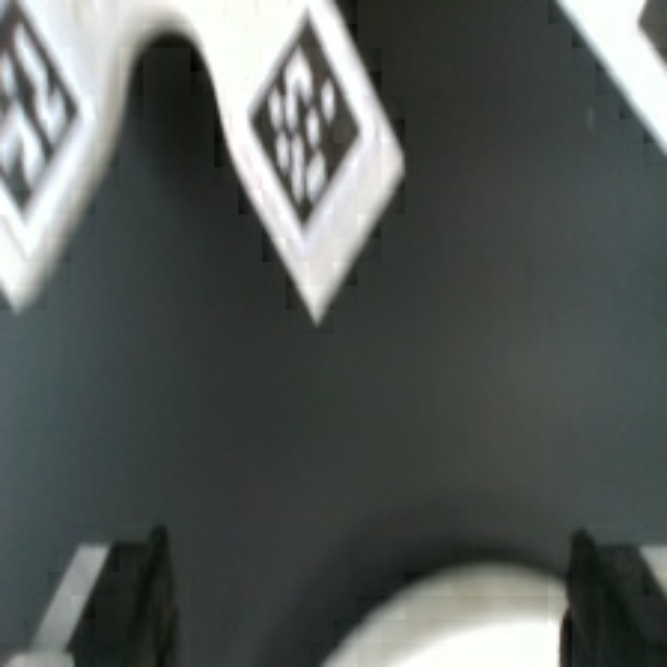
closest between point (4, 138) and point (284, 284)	Point (4, 138)
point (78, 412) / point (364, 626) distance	105 mm
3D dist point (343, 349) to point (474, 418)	49 mm
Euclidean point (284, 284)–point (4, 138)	77 mm
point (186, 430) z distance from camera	157 mm
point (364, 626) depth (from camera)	170 mm
